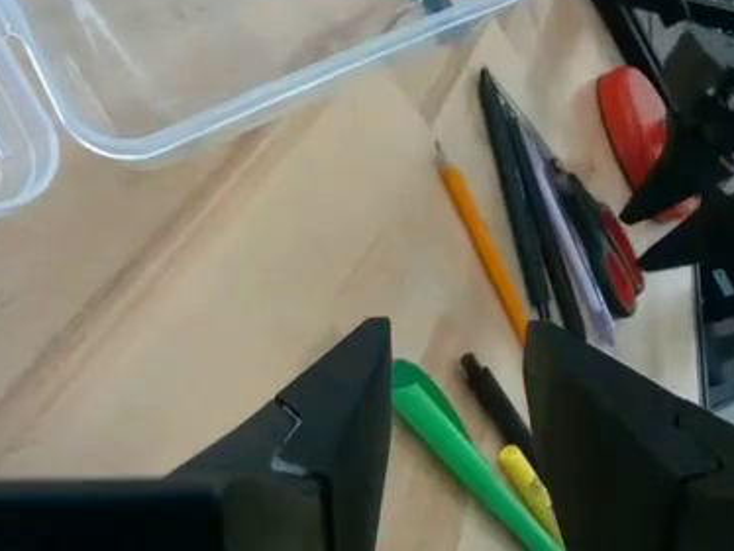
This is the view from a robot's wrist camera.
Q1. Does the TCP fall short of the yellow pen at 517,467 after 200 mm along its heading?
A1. No

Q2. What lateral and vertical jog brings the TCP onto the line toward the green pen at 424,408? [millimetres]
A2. Left: 3 mm and down: 74 mm

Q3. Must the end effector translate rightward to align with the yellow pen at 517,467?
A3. Yes

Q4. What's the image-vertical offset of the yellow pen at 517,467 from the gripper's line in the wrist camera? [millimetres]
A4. Down: 121 mm

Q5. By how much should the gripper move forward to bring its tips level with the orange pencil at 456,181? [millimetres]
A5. About 194 mm

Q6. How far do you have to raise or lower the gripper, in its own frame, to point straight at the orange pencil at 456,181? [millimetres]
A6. Down: 22 mm

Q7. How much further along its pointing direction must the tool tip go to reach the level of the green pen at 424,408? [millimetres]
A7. About 88 mm

